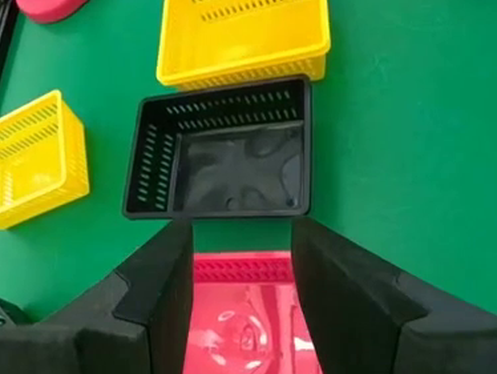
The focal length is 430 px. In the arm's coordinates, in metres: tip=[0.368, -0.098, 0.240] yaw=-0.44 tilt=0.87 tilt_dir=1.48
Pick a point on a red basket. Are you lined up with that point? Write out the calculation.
Red basket: pixel (242, 318)
Going straight down, the gripper lands at: (343, 321)
Error right in the image ≈ -0.075 m
Error up in the image ≈ 0.005 m
Image right, in the arm's axes = (cos(yaw), sin(yaw)) = (cos(-0.44), sin(-0.44)) = (0.905, -0.426)
Image up, in the arm's axes = (-sin(yaw), cos(yaw)) = (0.426, 0.905)
Move = error right * image right + error up * image up = -0.075 * (0.905, -0.426) + 0.005 * (0.426, 0.905) = (-0.066, 0.036) m
Goal = tip + move = (0.368, -0.098) + (-0.066, 0.036) = (0.302, -0.062) m
Length of the move = sqrt((-0.066)^2 + 0.036^2) = 0.075 m
Lined up (within 0.02 m)? 0.075 >= 0.02, so no
